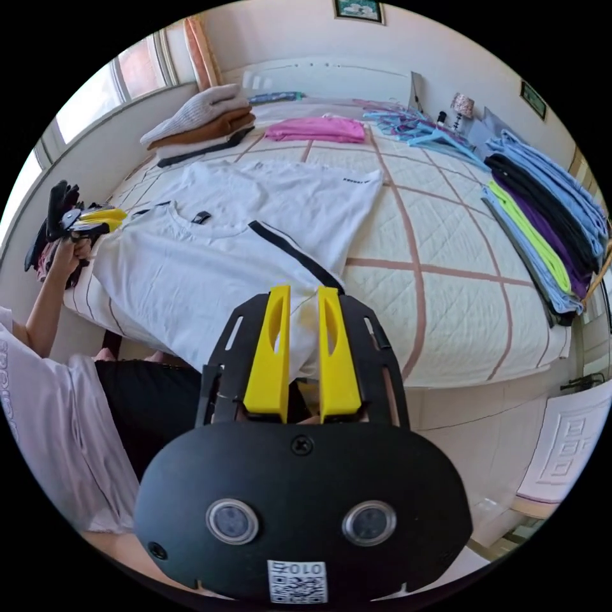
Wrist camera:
At what distance from the camera does the spot at column 412, row 268 appear?
A. 130 millimetres
B. 206 millimetres
B
The spot at column 312, row 241 closer than 400 millimetres to the lens?
A. Yes
B. No
A
So how far away from us is the spot at column 213, row 229 in this picture?
A. 141 millimetres
B. 380 millimetres
C. 232 millimetres
C
distance camera the spot at column 246, row 169
A. 503 millimetres
B. 321 millimetres
B
How much distance lies between the spot at column 213, row 229 and the spot at column 413, row 274, point to point?
A. 291 millimetres
B. 145 millimetres
A
Quick check: how far is the spot at column 246, row 169 from the spot at column 412, row 268?
A. 407 millimetres
B. 734 millimetres
C. 125 millimetres
D. 226 millimetres
A
distance camera the spot at column 405, row 252
A. 49 millimetres
B. 102 millimetres
C. 214 millimetres
D. 449 millimetres
C
nearer the camera? the spot at column 357, row 396 or the spot at column 413, row 274
A. the spot at column 413, row 274
B. the spot at column 357, row 396
B
